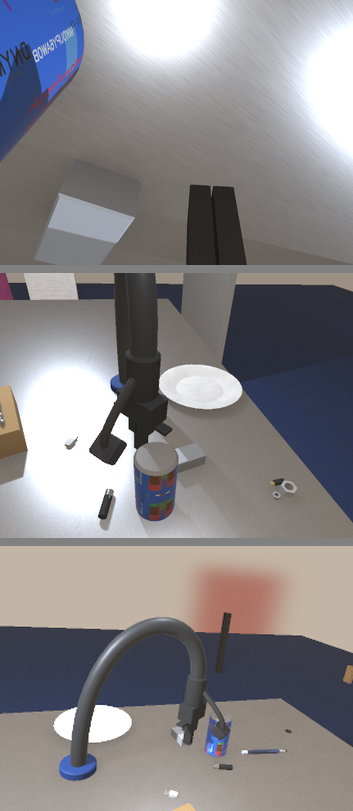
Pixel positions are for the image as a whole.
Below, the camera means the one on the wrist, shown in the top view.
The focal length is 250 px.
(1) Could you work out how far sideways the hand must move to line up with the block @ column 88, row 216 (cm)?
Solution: left by 5.8 cm
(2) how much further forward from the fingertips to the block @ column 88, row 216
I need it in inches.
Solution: 0.6 in
